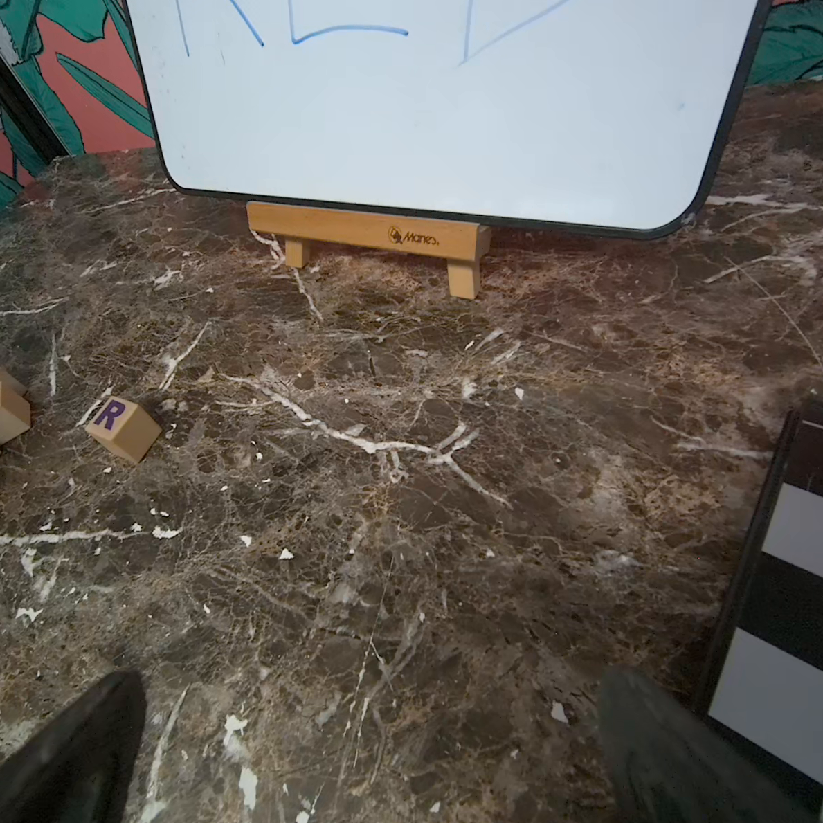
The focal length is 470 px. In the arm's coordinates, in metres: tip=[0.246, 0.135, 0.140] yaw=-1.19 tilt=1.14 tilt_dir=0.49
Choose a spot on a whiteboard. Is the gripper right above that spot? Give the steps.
Whiteboard: at (487, 111)
Where the gripper would land: (440, 759)
Offset right in the image ≈ 0.069 m
Offset up in the image ≈ 0.286 m
Image right, in the arm's axes = (cos(yaw), sin(yaw)) = (cos(-1.19), sin(-1.19)) = (0.372, -0.928)
Image up, in the arm's axes = (-sin(yaw), cos(yaw)) = (0.928, 0.372)
Move = offset right · image right + offset up · image up = 0.069 · (0.372, -0.928) + 0.286 · (0.928, 0.372) = (0.291, 0.042) m
Target = tip + move = (0.246, 0.135) + (0.291, 0.042) = (0.537, 0.177) m
Length of the move = √(0.291² + 0.042²) = 0.294 m
Lined up (within 0.02 m)? 0.294 ≥ 0.02, so no
